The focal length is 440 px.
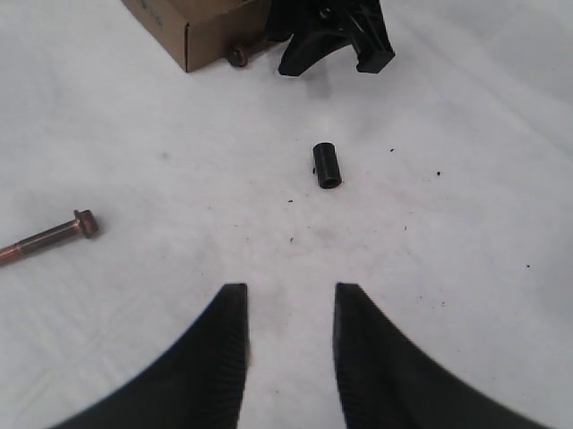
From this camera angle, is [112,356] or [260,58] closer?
[112,356]

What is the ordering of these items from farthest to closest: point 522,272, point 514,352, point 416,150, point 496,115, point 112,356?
point 496,115, point 416,150, point 522,272, point 514,352, point 112,356

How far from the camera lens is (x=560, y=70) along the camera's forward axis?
0.477m

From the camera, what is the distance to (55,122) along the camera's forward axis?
0.330m

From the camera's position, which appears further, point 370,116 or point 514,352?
point 370,116

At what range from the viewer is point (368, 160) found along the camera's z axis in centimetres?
37.0

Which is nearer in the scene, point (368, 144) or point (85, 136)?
point (85, 136)

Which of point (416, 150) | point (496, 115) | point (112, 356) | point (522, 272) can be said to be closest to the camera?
point (112, 356)

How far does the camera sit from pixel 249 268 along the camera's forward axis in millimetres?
305

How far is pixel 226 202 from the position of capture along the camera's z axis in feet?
1.069

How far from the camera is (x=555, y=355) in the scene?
319mm

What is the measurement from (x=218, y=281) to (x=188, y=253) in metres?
0.028

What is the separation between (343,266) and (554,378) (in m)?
0.164

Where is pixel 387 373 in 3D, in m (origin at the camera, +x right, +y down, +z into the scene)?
(0.017, 0.030, 0.075)

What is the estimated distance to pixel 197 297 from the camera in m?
0.289

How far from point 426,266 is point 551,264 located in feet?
0.354

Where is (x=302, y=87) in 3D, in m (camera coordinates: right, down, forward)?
(0.014, -0.097, 0.395)

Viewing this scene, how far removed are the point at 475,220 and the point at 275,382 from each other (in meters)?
0.207

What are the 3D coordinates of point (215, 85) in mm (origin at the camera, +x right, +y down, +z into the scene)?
(-61, -94, 377)

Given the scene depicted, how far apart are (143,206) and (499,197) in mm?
288

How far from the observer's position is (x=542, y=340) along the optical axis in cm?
32.2

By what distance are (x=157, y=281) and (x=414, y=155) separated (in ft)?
0.769

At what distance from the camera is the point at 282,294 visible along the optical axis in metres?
0.300
